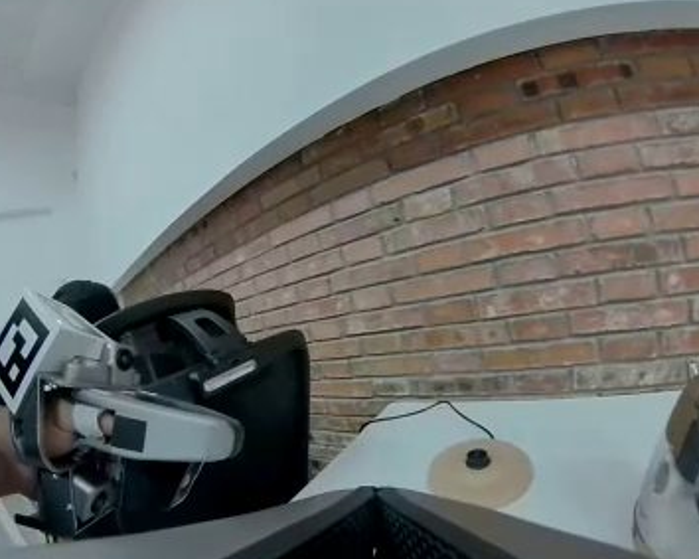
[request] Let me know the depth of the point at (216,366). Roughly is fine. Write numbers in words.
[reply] thirty-six centimetres
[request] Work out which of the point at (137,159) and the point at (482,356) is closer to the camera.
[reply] the point at (482,356)
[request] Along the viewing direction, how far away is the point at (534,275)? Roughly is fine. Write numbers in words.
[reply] fifty-three centimetres
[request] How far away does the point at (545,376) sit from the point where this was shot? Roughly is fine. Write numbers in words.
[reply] fifty-two centimetres
